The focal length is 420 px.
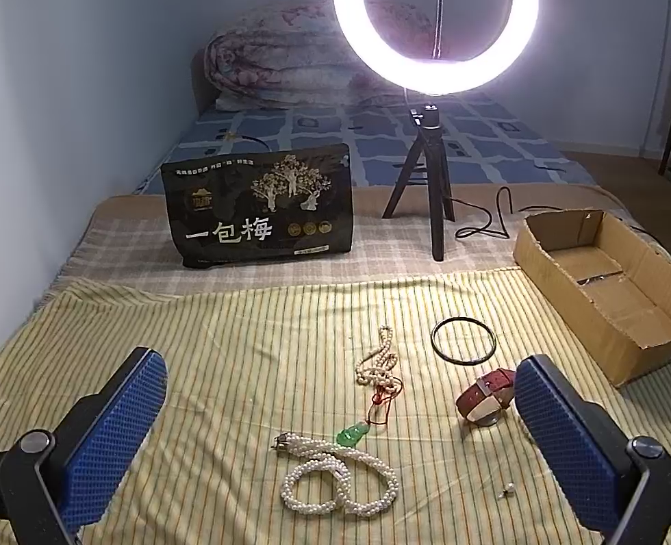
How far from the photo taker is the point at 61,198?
534mm

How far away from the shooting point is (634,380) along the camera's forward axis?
1.173 ft

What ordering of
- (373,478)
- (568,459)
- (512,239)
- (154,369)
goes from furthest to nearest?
(512,239) → (373,478) → (154,369) → (568,459)

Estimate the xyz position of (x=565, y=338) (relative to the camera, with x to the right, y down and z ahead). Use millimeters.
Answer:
(260, 79, 424)

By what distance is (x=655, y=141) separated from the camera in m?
1.78

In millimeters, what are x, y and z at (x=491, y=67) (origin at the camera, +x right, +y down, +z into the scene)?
(198, -255, 462)

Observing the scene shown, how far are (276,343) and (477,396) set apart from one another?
21.0 centimetres

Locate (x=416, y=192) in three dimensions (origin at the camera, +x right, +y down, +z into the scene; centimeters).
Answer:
(14.2, -13.9, 71.8)

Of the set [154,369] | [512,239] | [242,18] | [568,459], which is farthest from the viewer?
[242,18]

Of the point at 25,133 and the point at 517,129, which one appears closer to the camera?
the point at 25,133

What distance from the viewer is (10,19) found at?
342 millimetres

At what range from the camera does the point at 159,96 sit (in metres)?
0.90

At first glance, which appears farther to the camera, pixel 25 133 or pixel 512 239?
pixel 512 239

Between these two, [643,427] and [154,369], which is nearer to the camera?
[154,369]

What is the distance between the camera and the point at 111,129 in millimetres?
675

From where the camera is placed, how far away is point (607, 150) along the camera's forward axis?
6.064 feet

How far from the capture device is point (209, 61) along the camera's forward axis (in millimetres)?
1078

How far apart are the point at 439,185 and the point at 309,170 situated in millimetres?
177

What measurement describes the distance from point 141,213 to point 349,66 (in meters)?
0.81

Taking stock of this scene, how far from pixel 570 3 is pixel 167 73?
5.664 ft

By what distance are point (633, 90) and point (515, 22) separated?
189.7 cm

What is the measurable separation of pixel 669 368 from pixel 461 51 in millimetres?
460

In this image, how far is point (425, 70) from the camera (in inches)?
18.15
